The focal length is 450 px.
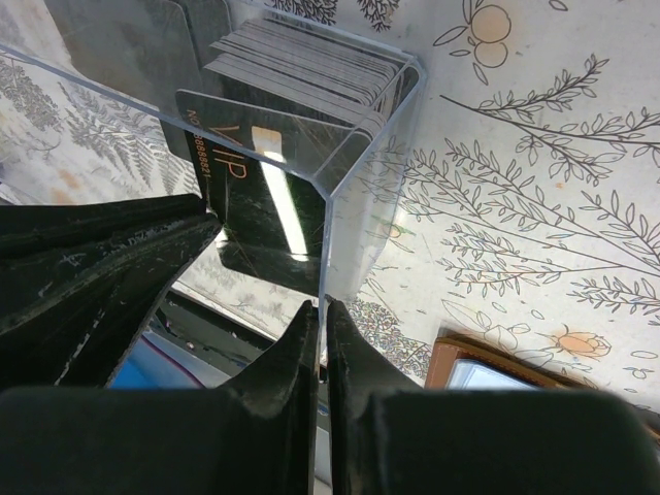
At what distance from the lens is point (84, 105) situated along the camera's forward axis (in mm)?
251

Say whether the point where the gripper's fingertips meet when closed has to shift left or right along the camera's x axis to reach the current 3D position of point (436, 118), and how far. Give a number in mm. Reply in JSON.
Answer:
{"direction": "right", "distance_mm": 36}

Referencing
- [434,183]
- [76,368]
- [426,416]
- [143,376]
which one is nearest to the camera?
[426,416]

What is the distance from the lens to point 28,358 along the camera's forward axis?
0.410 ft

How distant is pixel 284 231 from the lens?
0.143 meters

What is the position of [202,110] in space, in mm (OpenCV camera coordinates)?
(-35, -37, 122)

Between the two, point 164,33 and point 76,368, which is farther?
point 164,33

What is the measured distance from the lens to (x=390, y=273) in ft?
0.709

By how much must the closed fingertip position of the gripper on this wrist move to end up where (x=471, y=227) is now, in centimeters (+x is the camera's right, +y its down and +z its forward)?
(5.6, -2.8, 2.0)

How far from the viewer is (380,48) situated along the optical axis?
135mm

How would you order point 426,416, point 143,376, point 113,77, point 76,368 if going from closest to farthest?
point 426,416, point 76,368, point 113,77, point 143,376

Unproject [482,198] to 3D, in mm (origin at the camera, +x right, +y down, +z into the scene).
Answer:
(53, -17, 157)

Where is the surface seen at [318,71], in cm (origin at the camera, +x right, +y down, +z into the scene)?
(-0.3, -5.0, 12.7)

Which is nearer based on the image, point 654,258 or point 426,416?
point 426,416

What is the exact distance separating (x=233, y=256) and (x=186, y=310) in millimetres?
277

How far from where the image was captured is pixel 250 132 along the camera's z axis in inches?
4.54

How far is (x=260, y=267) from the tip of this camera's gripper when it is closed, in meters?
0.032

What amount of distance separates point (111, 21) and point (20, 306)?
0.467ft

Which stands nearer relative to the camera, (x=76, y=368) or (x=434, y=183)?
(x=76, y=368)

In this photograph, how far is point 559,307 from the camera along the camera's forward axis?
0.175 metres

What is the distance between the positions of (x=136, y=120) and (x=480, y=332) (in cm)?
20.5

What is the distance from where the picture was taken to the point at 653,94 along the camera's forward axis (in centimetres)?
10.8

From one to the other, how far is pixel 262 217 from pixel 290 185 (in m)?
0.021

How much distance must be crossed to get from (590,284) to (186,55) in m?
0.178

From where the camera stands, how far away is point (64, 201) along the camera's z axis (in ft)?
1.267

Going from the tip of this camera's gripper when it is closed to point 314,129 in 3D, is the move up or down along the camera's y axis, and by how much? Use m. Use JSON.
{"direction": "up", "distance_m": 0.050}
